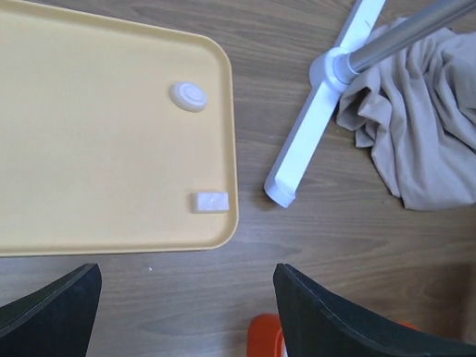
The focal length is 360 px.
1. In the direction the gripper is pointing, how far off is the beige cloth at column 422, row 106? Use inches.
13
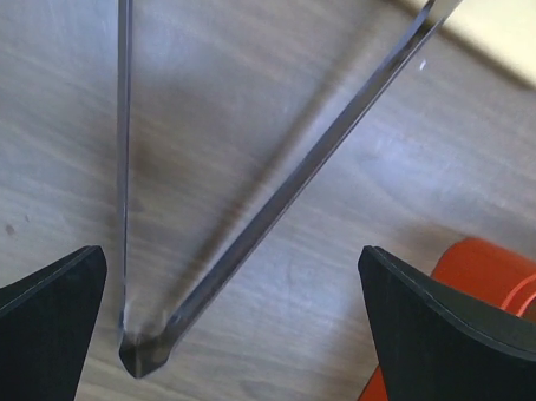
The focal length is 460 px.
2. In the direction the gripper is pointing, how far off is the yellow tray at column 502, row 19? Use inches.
5
